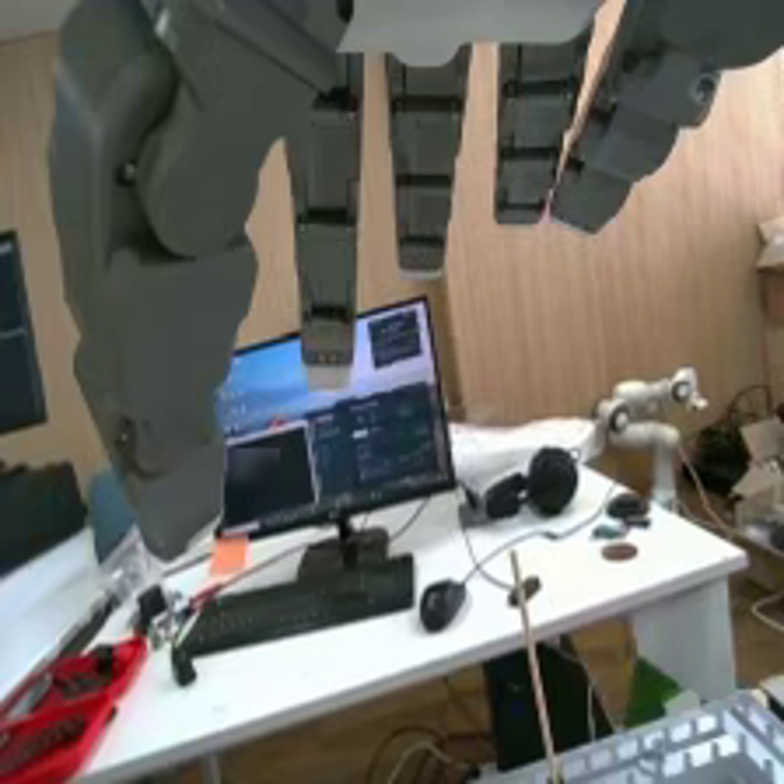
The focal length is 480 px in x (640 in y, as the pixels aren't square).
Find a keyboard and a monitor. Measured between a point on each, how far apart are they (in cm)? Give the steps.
Keyboard: at (386, 586), depth ≈ 88.1 cm
Monitor: at (299, 456), depth ≈ 104.8 cm
Difference in the image plane ≈ 25.3 cm
Depth difference = 104.8 - 88.1 = 16.7 cm
Total distance = √(difference in the image plane² + depth difference²) = √(25.3² + 16.7²) = 30.3 cm
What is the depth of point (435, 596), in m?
0.77
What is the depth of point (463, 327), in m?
2.61
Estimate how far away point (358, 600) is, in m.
0.86
